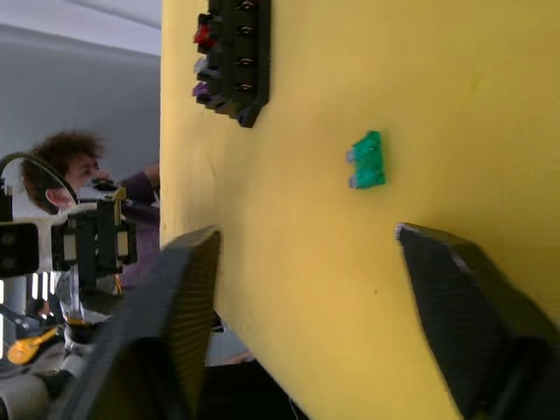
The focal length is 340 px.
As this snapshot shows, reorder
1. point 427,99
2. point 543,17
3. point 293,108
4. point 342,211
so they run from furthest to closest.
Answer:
point 293,108 > point 342,211 > point 427,99 > point 543,17

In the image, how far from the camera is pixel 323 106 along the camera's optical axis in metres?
0.143

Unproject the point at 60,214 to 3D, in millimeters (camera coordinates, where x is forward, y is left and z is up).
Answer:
(268, 174, -6)

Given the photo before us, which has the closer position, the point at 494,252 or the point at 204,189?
the point at 494,252

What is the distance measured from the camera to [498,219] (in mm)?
77

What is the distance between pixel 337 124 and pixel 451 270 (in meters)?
0.076

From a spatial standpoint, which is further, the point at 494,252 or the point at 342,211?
the point at 342,211

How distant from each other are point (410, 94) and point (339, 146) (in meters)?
0.036

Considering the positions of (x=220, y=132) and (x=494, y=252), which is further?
(x=220, y=132)

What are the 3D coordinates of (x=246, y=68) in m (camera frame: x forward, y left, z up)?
(0.194, 0.020, 0.079)

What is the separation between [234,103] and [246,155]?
0.036 metres

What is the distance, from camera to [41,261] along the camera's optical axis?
261 millimetres

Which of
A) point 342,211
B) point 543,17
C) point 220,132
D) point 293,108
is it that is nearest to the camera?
point 543,17

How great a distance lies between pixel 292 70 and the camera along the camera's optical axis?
6.62 inches

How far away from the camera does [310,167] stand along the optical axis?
0.153 m

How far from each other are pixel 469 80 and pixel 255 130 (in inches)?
5.54

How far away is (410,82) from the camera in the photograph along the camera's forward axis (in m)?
0.102

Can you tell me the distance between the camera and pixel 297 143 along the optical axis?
0.164 meters

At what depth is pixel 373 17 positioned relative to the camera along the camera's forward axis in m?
0.116

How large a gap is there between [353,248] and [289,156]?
0.065m

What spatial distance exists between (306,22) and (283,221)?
0.095 meters

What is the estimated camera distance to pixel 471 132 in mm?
85

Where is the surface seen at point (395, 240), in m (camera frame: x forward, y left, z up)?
(0.105, -0.035, -0.010)
